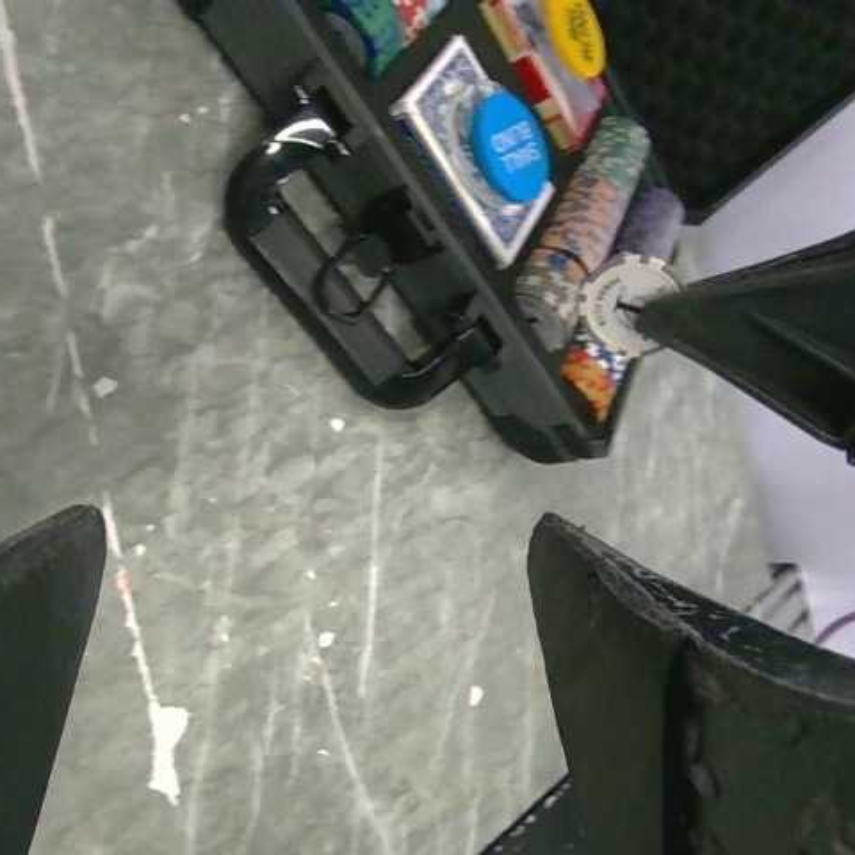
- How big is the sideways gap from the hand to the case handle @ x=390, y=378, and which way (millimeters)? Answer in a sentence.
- The sideways correction needed to align the end effector with the case handle @ x=390, y=378 is 26 mm to the right.
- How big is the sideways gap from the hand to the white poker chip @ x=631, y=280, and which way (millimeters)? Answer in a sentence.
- The sideways correction needed to align the end effector with the white poker chip @ x=631, y=280 is 110 mm to the right.
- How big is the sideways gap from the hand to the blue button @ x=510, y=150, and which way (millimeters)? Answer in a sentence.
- The sideways correction needed to align the end effector with the blue button @ x=510, y=150 is 78 mm to the right.
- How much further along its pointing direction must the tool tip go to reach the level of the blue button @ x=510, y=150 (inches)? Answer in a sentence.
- The remaining forward travel before the fingers are even with the blue button @ x=510, y=150 is 9.2 in.
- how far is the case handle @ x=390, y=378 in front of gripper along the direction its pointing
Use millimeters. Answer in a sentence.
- The axial distance from the jaws to the case handle @ x=390, y=378 is 162 mm.
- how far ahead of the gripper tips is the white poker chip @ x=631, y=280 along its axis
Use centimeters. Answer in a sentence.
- Ignoring sideways offset, the white poker chip @ x=631, y=280 is ahead of the fingertips along the gripper's pointing direction by 14.0 cm.
